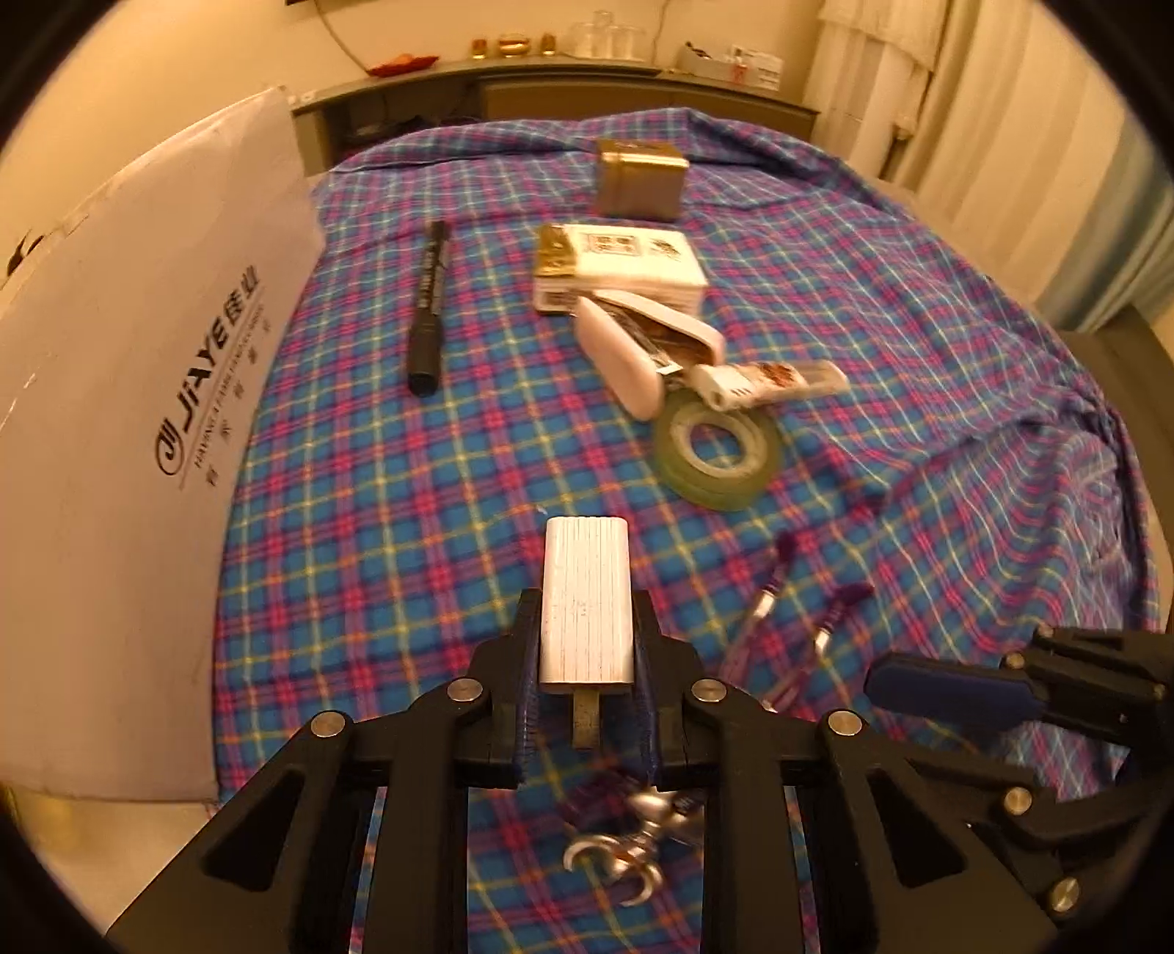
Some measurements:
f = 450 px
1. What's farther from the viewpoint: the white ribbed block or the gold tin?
the gold tin
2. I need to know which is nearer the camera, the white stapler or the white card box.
the white stapler
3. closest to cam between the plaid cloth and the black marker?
the plaid cloth
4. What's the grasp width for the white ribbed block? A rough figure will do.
about 21 mm
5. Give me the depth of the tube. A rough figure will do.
about 156 mm
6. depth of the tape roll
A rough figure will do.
about 161 mm
